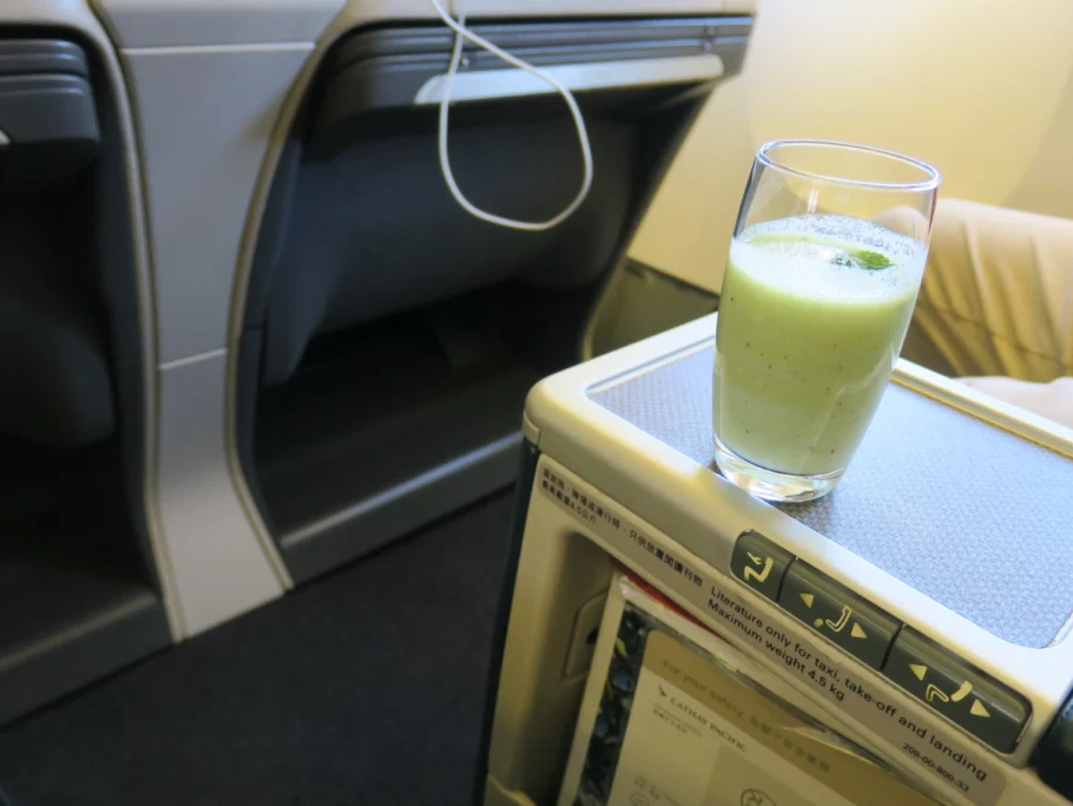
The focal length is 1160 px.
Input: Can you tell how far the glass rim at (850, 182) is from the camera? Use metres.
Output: 0.383 m.
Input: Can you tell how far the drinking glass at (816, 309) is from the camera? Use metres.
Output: 0.375 m.
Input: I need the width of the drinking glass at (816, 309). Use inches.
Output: 2.5 in.
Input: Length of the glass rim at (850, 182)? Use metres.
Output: 0.063 m.
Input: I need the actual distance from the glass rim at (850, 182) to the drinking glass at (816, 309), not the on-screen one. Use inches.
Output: 1.8 in.
